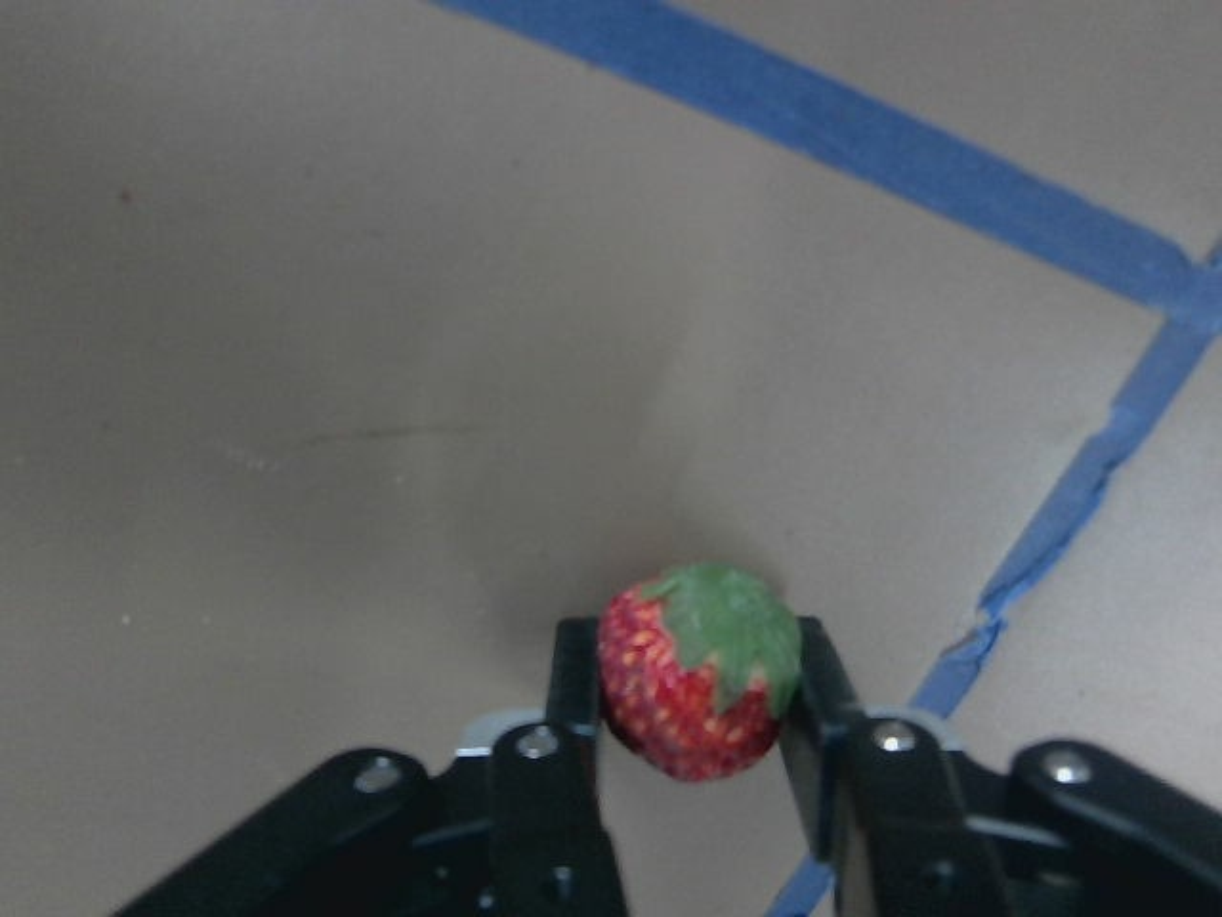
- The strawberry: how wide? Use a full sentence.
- The strawberry is roughly 3.0 cm across.
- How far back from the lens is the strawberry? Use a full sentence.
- The strawberry sits 13.1 cm from the camera.
